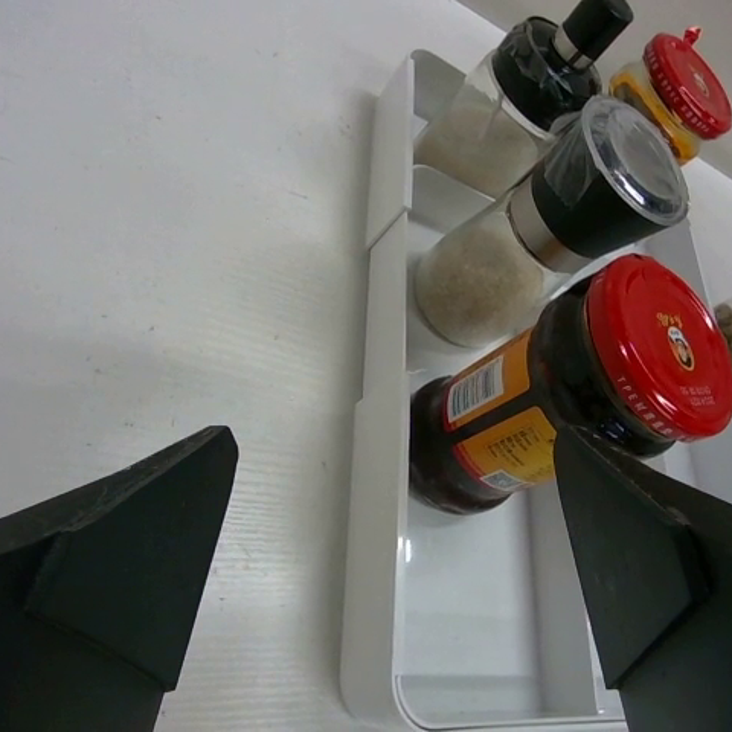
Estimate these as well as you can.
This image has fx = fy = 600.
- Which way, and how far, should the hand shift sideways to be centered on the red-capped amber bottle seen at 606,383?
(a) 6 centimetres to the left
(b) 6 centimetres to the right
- b
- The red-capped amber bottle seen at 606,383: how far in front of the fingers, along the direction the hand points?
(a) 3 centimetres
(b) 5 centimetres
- a
